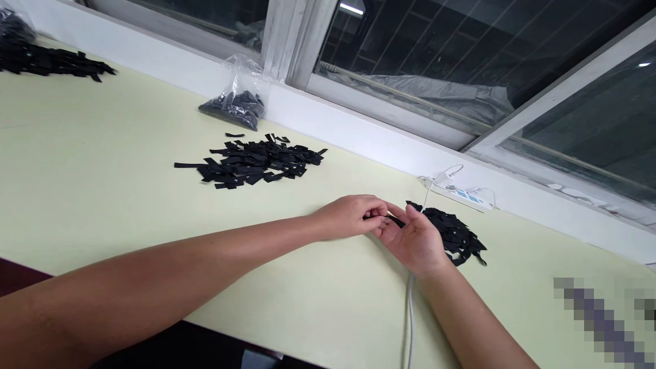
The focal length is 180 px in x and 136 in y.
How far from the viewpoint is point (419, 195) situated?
0.553 meters

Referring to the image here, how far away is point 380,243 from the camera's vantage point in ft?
1.130

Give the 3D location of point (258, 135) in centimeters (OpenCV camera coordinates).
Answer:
(-19.9, -18.8, 51.8)

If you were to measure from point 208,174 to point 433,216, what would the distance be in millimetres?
498

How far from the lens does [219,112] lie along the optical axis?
1.628 ft

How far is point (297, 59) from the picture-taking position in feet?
1.822

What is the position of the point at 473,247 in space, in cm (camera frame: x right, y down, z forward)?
(33.4, 19.0, 43.6)

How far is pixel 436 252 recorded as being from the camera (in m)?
0.257

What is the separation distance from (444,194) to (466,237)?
0.699ft

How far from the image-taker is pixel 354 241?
331mm

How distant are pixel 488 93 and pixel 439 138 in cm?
29.3

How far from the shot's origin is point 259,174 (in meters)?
0.383

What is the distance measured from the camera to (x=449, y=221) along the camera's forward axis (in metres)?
0.452

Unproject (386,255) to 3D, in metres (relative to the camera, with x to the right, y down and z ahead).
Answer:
(0.102, 0.164, 0.331)

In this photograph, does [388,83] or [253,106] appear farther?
[388,83]

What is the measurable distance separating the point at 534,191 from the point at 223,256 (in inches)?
39.15

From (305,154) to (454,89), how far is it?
0.684 m

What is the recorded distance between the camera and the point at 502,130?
0.572 meters

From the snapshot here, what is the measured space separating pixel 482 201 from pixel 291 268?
679mm
